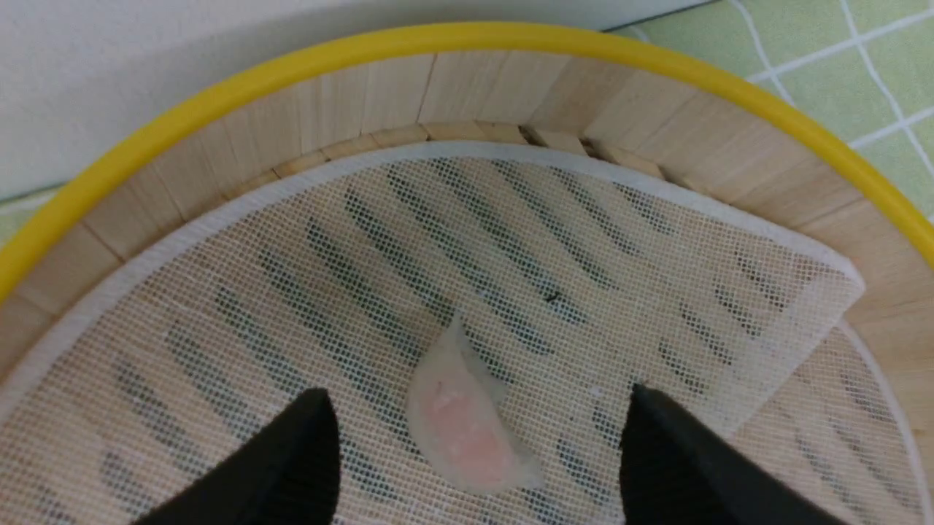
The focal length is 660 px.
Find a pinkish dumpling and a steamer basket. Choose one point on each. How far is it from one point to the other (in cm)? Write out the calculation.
Pinkish dumpling: at (475, 453), depth ≈ 15.7 cm
Steamer basket: at (585, 93), depth ≈ 17.0 cm
Offset in the image plane ≈ 9.4 cm
Depth offset = 17.0 - 15.7 = 1.3 cm
Straight-line distance = √(offset in the image plane² + depth offset²) = √(9.4² + 1.3²) = 9.5 cm
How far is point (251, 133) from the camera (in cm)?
15.2
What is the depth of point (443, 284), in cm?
17.0
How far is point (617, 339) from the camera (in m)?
0.178
